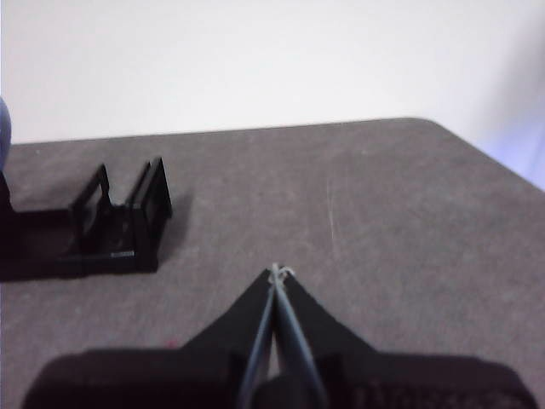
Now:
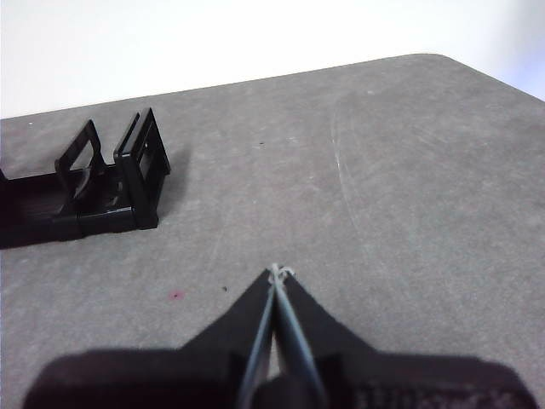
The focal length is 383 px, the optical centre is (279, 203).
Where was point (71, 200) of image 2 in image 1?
[78, 239]
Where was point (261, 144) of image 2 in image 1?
[260, 195]
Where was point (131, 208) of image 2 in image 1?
[134, 251]
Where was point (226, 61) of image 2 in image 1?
[232, 110]
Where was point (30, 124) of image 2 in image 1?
[37, 153]
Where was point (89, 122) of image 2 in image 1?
[102, 166]
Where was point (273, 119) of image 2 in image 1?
[273, 171]
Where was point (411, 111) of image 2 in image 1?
[401, 175]
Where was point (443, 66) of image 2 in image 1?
[433, 132]
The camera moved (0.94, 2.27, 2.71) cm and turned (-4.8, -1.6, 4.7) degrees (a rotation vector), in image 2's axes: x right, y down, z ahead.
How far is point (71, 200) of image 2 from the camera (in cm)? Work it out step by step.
Match in image 1: (78, 239)
Lens distortion: small
With the camera's turn undone = (78, 239) rotated by (4.8, 1.6, -4.7) degrees = (95, 222)
Parallax in x = 95 - 71 = 24 px
Pixels from centre = 95 - 279 = -184 px
Depth = (focal length * move right - pixels from centre * move ahead) / parallax = (383 * 0.94 - (-184) * 2.71) / 24 = (360.02 - (-498.64)) / 24 = 858.66 / 24 = 35.8 cm
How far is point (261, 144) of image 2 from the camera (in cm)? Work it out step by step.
Match in image 1: (260, 195)
Lens distortion: small
With the camera's turn undone = (260, 195) rotated by (4.8, 1.6, -4.7) degrees = (269, 164)
Parallax in y = 164 - 144 = 20 px
Pixels from centre = 164 - 203 = -39 px
Depth = (focal length * move down - pixels from centre * move ahead) / parallax = (383 * 2.27 - (-39) * 2.71) / 20 = (869.41 - (-105.69)) / 20 = 975.1 / 20 = 48.8 cm
